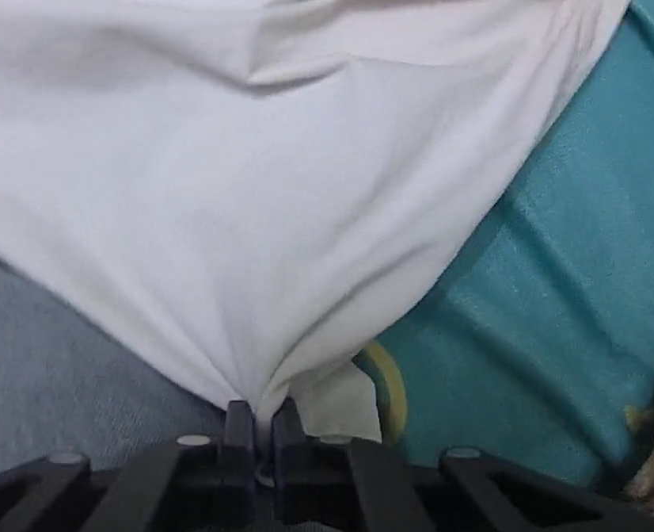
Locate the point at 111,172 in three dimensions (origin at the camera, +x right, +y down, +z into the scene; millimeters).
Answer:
(-66, -29, 170)

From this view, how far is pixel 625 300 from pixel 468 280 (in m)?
0.08

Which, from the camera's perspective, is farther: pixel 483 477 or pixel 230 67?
pixel 230 67

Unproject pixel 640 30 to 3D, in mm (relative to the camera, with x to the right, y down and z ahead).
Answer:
(161, -117, 249)

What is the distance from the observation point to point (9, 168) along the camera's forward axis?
0.551ft

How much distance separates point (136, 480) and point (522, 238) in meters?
0.20

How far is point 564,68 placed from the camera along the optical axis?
8.75 inches

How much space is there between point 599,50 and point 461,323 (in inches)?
5.60

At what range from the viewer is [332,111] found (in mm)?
177

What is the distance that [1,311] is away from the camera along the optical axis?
6.92 inches

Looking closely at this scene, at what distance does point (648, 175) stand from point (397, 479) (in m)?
0.23

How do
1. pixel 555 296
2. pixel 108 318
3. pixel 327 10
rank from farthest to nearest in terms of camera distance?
pixel 555 296 > pixel 327 10 > pixel 108 318

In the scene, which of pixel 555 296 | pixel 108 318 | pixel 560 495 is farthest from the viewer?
pixel 555 296

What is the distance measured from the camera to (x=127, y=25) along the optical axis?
0.17m

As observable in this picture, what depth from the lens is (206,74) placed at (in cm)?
17.9

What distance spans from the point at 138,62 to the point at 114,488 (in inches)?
5.60

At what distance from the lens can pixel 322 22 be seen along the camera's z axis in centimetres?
18.8

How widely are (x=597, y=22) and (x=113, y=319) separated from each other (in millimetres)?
240

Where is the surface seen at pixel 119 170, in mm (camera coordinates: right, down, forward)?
(-63, -30, 170)

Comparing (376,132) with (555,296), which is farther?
(555,296)

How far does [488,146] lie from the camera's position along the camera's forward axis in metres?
0.18

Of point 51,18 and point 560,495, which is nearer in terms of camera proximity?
point 560,495

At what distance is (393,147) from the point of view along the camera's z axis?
0.17 metres
